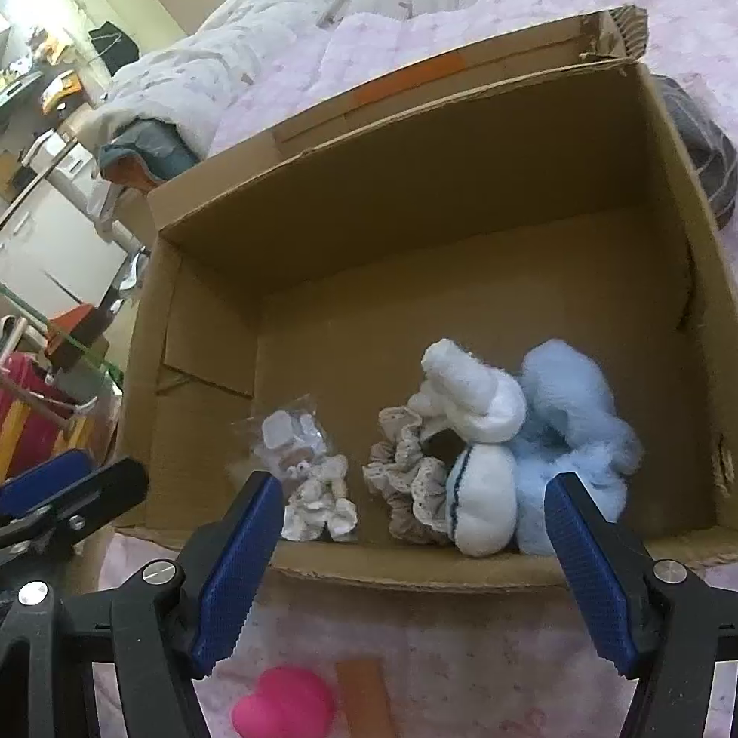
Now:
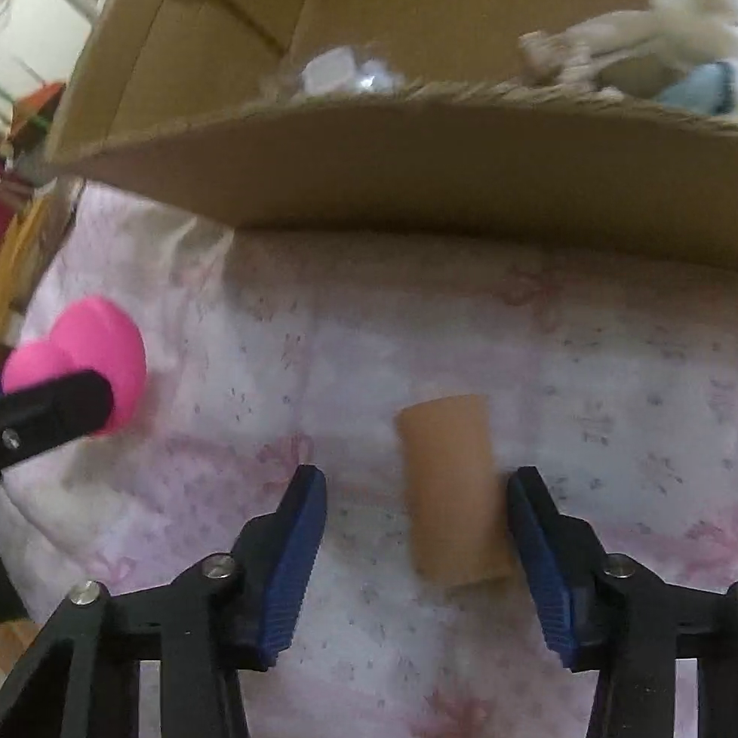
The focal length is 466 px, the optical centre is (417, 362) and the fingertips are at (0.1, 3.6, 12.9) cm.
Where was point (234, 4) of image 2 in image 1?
[206, 380]
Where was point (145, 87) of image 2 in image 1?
[161, 480]
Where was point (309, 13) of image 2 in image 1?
[261, 361]
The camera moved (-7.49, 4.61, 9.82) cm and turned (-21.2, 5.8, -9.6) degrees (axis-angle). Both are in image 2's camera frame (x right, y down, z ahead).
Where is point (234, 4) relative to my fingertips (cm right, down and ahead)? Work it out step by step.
In image 1: (206, 380)
Lens distortion: too large to triangulate
Depth by eye ≈ 14.7 cm
Right of the camera ≈ -8.0 cm
Down from the camera ≈ -15.7 cm
Offset = (right, down, depth) - fingertips = (-8.0, -15.7, 14.7) - (0.1, 3.6, 12.9) = (-8.1, -19.3, 1.8) cm
Between the fingers? no
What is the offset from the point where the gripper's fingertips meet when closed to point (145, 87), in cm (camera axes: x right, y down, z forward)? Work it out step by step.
In image 1: (161, 480)
Lens distortion: too large to triangulate
Depth by eye ≈ 12.2 cm
Right of the camera ≈ -9.6 cm
Down from the camera ≈ -9.7 cm
Offset = (right, down, depth) - fingertips = (-9.6, -9.7, 12.2) - (0.1, 3.6, 12.9) = (-9.7, -13.3, -0.7) cm
Between the fingers? no
